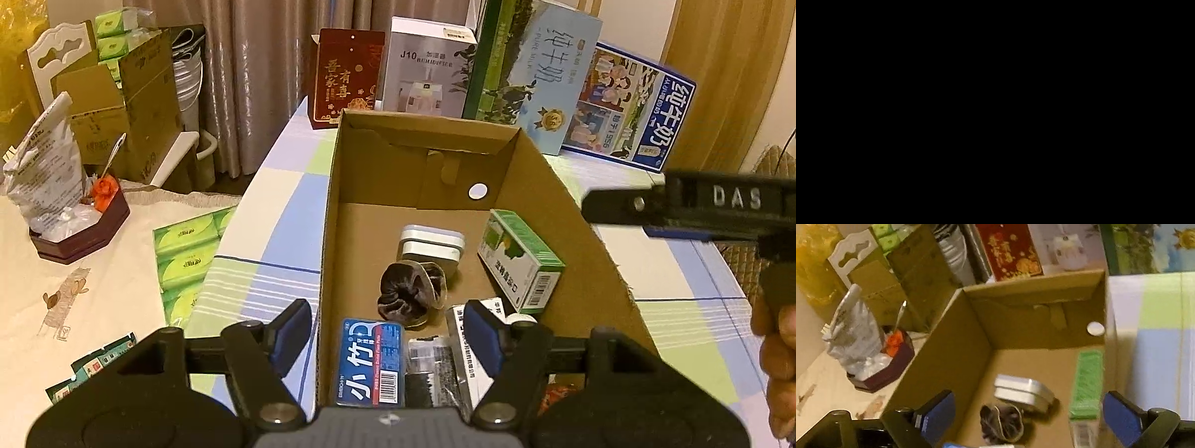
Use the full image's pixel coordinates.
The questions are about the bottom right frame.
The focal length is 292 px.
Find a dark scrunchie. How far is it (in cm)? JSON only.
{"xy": [1002, 422], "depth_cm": 32.1}
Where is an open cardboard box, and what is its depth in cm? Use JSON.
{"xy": [937, 352], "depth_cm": 35.6}
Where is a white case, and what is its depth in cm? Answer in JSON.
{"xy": [1023, 389], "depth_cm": 33.1}
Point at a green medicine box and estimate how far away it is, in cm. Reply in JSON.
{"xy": [1085, 387], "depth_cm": 27.8}
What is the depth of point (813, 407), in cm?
99.1
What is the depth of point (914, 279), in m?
1.16
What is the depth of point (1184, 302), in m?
0.44
